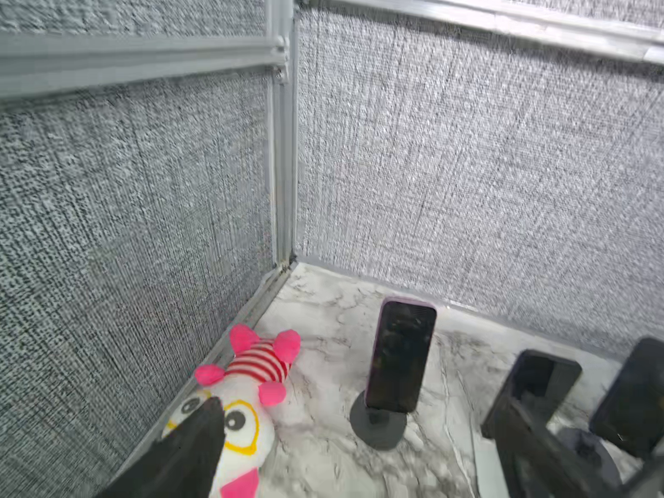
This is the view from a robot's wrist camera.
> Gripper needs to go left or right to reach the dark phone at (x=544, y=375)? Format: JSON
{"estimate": "right"}
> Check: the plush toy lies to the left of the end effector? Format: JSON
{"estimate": true}
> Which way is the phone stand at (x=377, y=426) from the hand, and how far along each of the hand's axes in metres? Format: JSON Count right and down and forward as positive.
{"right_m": 0.03, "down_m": 0.31, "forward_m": 0.20}
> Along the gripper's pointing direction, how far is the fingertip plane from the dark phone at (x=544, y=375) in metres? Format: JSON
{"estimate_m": 0.18}
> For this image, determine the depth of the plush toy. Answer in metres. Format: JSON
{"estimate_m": 0.36}
